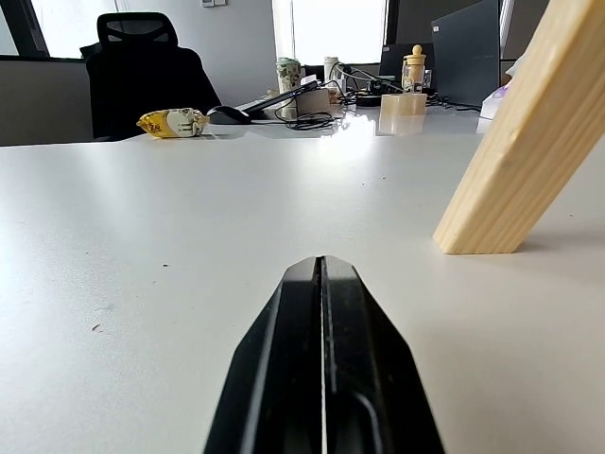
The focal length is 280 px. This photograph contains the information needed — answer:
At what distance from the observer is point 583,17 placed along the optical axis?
0.104 m

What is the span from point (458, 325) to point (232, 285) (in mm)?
116

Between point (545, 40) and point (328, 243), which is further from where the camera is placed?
point (328, 243)

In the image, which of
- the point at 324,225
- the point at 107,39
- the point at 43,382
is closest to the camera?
the point at 43,382

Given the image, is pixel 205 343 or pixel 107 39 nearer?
pixel 205 343

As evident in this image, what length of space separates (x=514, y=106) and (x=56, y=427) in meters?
0.229

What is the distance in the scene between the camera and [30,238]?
0.224 metres

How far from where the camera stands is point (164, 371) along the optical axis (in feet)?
0.388

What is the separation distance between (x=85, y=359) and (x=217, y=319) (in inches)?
2.21

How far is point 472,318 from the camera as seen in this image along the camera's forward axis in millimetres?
138

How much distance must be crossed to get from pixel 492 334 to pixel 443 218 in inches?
3.28

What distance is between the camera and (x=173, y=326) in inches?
5.60

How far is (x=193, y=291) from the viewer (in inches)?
5.98

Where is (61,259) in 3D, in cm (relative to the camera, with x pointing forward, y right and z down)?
(19.6, -17.1, 0.9)

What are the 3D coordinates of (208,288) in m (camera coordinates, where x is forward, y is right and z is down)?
(0.156, -0.056, 0.023)

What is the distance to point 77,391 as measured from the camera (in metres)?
0.111

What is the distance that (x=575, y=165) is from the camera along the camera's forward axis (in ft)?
0.471

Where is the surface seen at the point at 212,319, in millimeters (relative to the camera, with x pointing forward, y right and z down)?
(142, -49, 36)

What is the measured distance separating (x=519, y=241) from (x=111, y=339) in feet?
0.757

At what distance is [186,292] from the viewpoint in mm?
152

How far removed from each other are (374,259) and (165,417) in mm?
125

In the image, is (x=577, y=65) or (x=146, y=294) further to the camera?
(x=146, y=294)

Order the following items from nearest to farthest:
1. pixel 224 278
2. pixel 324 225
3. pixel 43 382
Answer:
pixel 43 382
pixel 224 278
pixel 324 225
